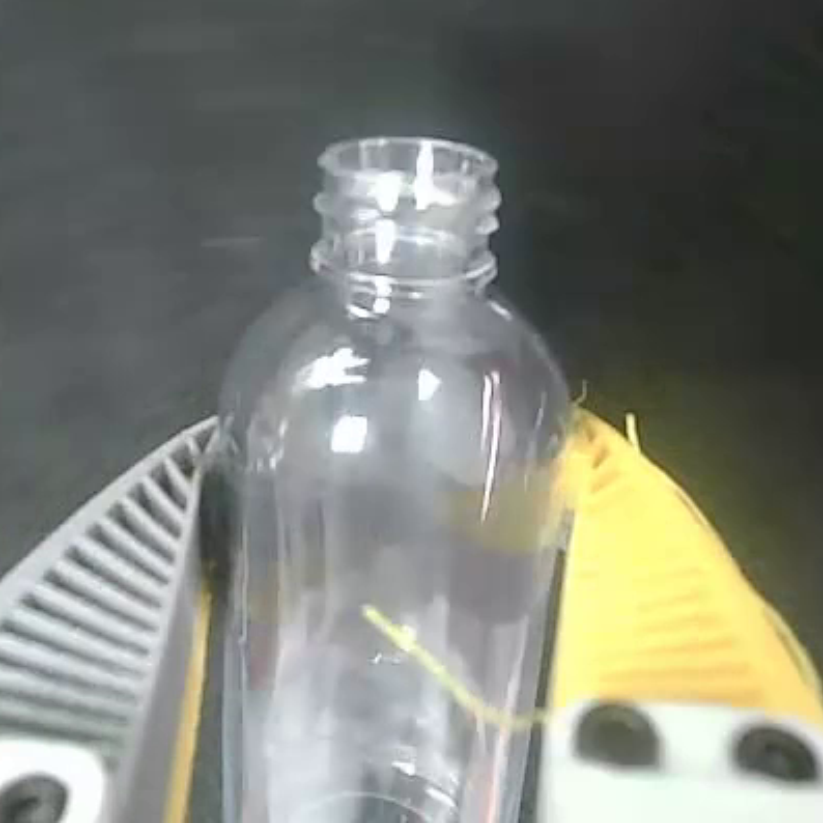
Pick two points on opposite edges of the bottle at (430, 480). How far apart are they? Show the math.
Physical size ≈ 3.9 cm
Endpoints: (224, 480), (552, 480)
Apparent size = 552 - 224 = 328 px
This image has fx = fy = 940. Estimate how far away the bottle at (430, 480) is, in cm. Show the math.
Distance = focal length × physical size / apparent size = 940 × 3.9 / 328 = 11.2 cm
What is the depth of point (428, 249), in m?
0.108
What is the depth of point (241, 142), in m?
0.134
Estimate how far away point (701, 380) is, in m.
0.137
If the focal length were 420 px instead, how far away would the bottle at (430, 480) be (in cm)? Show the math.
Distance = focal length × physical size / apparent size = 420 × 3.9 / 328 = 5.0 cm
